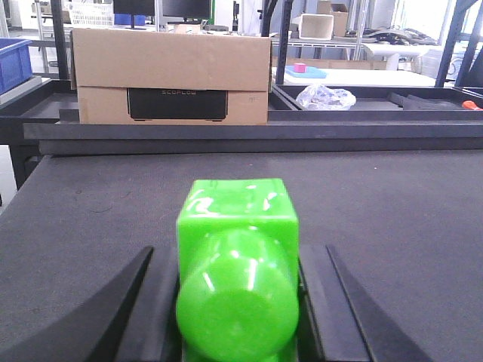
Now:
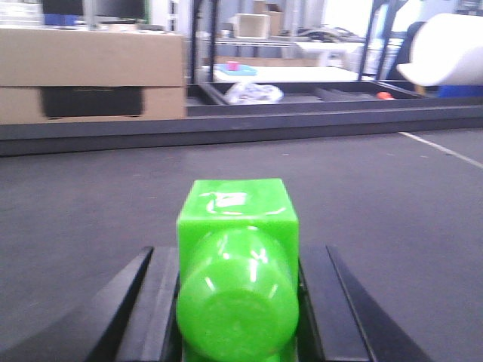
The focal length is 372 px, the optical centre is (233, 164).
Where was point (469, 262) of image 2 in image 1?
out of view
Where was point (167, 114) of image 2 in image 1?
[248, 119]
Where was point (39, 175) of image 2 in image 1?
[126, 177]
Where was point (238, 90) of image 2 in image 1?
[308, 93]
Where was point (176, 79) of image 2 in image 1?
[262, 84]
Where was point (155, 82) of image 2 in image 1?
[240, 86]
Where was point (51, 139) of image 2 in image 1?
[136, 140]
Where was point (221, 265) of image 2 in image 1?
moved
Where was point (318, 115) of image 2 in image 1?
[411, 125]
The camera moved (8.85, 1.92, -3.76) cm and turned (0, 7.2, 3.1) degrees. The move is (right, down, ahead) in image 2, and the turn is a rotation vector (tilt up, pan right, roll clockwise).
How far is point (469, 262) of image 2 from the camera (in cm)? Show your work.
In image 1: out of view, so can't triangulate
Depth by eye ≈ 60.3 cm
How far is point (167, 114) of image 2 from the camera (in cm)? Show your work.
In image 1: (248, 119)
Lens distortion: small
Corrected for the turn = (248, 119) rotated by (0, -7.2, -3.1) degrees = (199, 119)
Shift in x = 199 − 167 = 32 px
Pixels from centre = 199 − 233 = -34 px
Depth = (focal length × move right − pixels from centre × move ahead) ÷ shift = (372 × 8.85 − (-34) × (-3.76)) ÷ 32 = (3292.2 − 127.84) ÷ 32 = 3164.36 ÷ 32 = 98.9 cm
